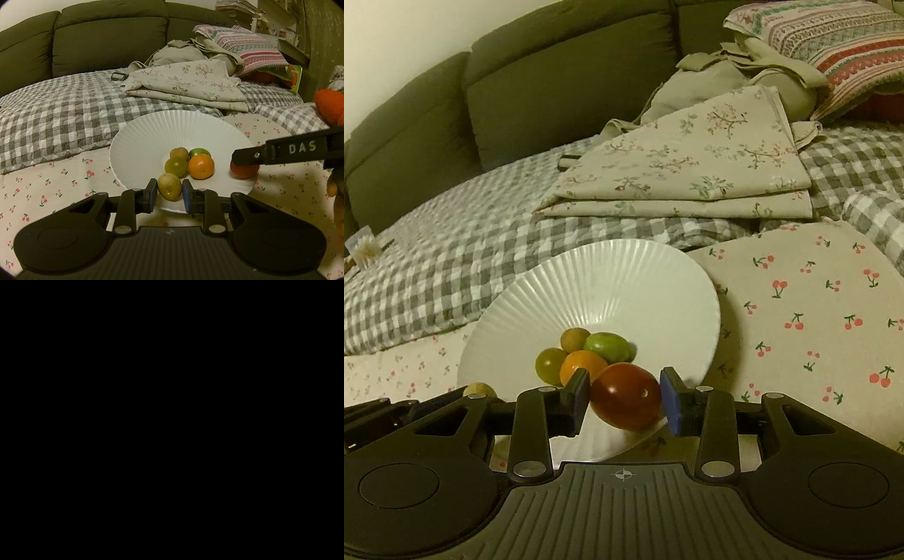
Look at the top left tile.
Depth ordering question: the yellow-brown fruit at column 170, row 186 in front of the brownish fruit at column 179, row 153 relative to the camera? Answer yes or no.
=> yes
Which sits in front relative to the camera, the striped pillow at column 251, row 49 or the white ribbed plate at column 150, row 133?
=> the white ribbed plate
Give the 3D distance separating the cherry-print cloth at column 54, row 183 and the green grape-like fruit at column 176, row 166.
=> 187 millimeters
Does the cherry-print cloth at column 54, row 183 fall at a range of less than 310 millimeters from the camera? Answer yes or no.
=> yes
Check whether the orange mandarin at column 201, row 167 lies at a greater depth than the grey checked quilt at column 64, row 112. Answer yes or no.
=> no
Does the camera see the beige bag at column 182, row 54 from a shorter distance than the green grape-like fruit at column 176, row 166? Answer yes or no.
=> no
